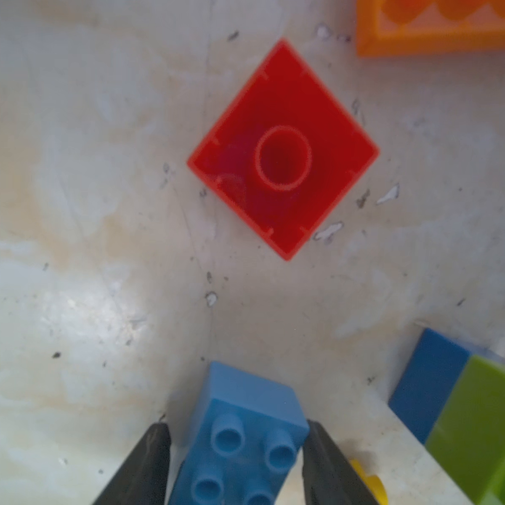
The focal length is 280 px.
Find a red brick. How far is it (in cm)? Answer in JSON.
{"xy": [283, 154], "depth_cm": 7.4}
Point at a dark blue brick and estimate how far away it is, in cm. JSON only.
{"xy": [425, 381], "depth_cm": 9.5}
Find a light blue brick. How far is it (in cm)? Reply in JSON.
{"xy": [246, 438], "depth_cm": 8.1}
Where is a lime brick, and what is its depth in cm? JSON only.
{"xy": [486, 416], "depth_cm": 7.8}
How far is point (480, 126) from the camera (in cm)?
8.9
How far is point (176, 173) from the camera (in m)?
0.086
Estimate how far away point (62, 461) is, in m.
0.102
